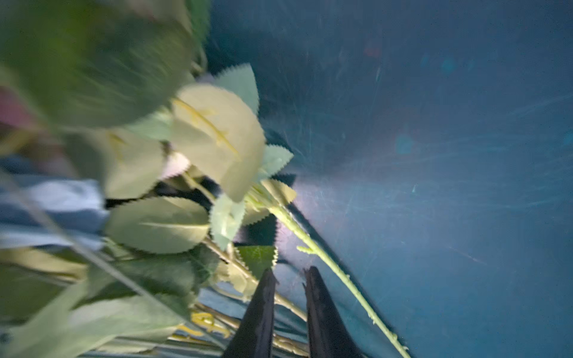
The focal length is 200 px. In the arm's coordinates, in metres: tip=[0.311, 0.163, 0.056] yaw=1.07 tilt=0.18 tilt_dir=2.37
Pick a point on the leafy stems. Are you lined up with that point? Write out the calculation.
Leafy stems: at (288, 305)
Where the gripper would land: (284, 227)
Offset right in the picture ~ 0.004 m
Offset up in the picture ~ -0.065 m
Picture right, in the arm's axes = (cos(yaw), sin(yaw)) = (cos(1.07), sin(1.07)) = (0.480, 0.877)
Picture up, in the arm's axes = (-sin(yaw), cos(yaw)) = (-0.877, 0.480)
Move = offset right * picture right + offset up * picture up = 0.004 * (0.480, 0.877) + (-0.065) * (-0.877, 0.480) = (0.059, -0.028) m
Target = tip + move = (0.311, 0.163) + (0.059, -0.028) = (0.370, 0.135) m
Distance to move = sqrt(0.059**2 + (-0.028)**2) = 0.065 m
Lined up (within 0.02 m)? 0.065 >= 0.02, so no
